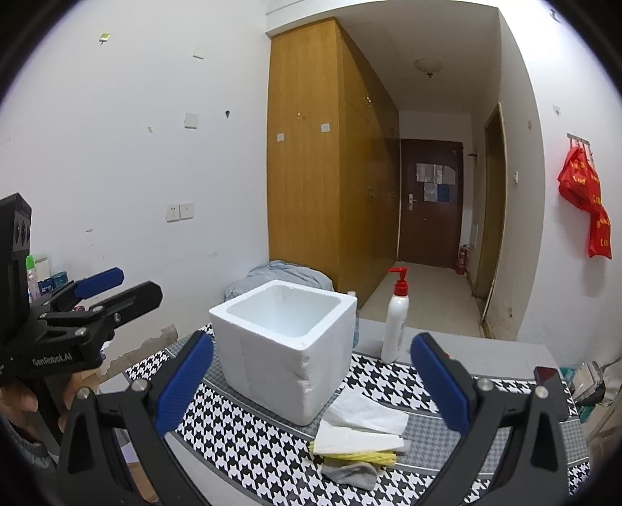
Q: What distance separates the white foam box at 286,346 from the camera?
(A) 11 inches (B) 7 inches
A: (A) 11 inches
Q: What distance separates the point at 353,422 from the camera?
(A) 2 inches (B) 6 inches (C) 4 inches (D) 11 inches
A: (D) 11 inches
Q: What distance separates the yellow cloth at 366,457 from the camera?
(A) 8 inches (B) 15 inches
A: (A) 8 inches
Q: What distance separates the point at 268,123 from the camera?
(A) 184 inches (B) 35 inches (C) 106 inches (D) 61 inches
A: (D) 61 inches
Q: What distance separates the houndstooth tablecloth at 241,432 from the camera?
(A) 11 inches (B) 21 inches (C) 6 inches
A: (A) 11 inches
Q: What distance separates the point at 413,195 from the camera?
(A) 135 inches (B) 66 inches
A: (A) 135 inches
